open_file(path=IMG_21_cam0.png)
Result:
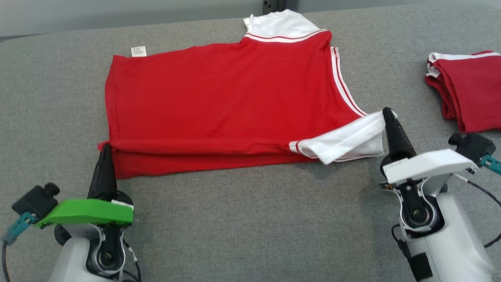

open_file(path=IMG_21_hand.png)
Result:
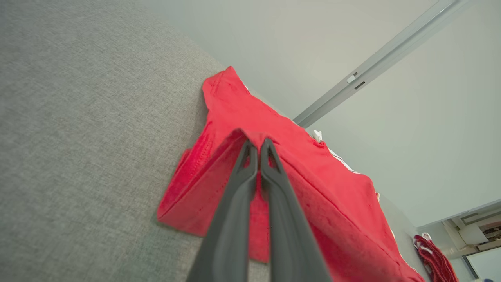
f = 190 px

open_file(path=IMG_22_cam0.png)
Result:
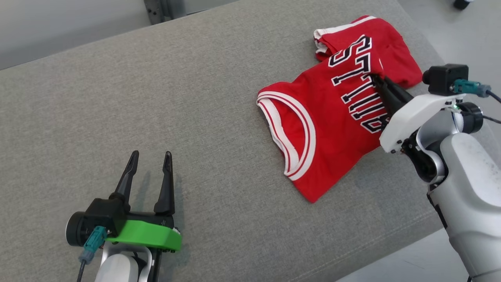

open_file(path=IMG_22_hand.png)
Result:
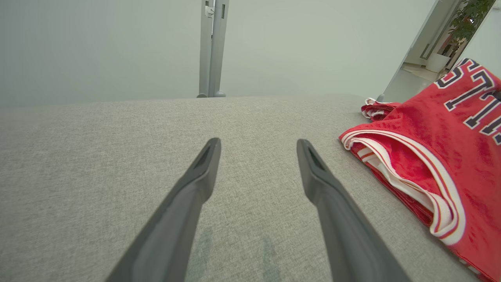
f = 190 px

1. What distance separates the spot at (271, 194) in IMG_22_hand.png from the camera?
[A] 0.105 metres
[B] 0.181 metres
B
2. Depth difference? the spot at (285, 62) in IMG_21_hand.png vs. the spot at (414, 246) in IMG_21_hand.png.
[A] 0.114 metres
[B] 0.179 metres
B
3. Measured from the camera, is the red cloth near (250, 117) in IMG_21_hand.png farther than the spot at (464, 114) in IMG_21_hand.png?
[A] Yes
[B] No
B
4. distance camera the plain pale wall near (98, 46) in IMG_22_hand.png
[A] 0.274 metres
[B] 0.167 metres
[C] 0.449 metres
C
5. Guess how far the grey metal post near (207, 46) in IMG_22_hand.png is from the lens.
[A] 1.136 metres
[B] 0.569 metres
B
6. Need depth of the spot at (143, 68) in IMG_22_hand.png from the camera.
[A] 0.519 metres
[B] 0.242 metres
A
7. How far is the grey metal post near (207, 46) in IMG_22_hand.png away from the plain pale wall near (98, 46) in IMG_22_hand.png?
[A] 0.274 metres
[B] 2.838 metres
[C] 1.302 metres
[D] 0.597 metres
A
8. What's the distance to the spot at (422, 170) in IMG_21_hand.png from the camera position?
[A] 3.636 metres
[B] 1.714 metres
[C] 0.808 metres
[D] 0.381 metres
C
